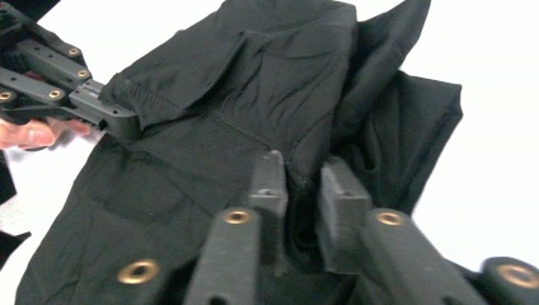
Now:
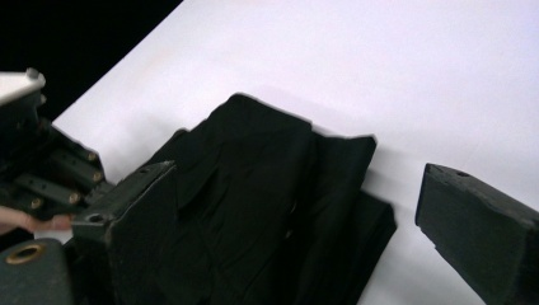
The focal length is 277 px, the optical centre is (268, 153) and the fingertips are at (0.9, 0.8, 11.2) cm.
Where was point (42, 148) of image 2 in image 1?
[5, 34]
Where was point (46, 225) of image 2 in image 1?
[22, 134]
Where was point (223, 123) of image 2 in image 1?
[240, 12]
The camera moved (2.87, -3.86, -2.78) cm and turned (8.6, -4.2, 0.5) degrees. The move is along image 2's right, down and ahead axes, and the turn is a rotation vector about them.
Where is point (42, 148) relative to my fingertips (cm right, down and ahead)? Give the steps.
In image 1: (5, 34)
Lens distortion: small
With the camera's turn undone = (5, 34) rotated by (-8.6, 4.2, -0.5) degrees = (52, 88)
Parallax in y = 88 − 148 = -60 px
Pixels from centre = 88 − 153 = -65 px
Depth = (focal length × move down − pixels from centre × move ahead) ÷ parallax = (277 × (-3.86) − (-65) × (-2.78)) ÷ (-60) = (-1069.22 − 180.7) ÷ (-60) = -1249.92 ÷ (-60) = 20.8 cm
Right of the camera ≈ -17.2 cm
Down from the camera ≈ -0.4 cm
From the fingertips = (right, down, depth) − fingertips = (-17.2, -0.4, 20.8) − (0.9, 0.8, 11.2) = (-18.1, -1.2, 9.6) cm
If I closed now, would that point be between the fingertips? no
